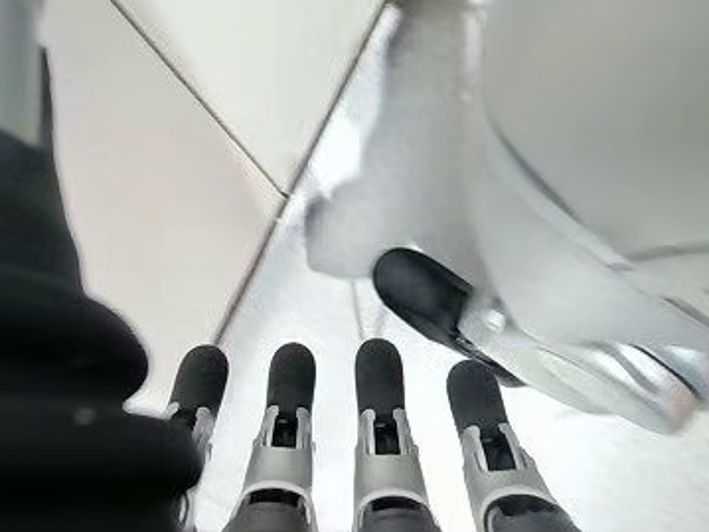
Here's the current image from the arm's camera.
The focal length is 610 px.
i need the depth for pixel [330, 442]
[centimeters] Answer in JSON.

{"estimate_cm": 58.9}

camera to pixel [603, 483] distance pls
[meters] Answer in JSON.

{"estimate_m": 0.611}

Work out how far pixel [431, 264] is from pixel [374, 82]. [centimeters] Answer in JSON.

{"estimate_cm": 19.9}

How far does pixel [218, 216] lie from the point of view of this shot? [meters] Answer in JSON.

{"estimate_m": 0.460}

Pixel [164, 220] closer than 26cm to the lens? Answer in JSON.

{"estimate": false}

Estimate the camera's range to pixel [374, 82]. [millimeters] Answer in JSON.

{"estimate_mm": 629}

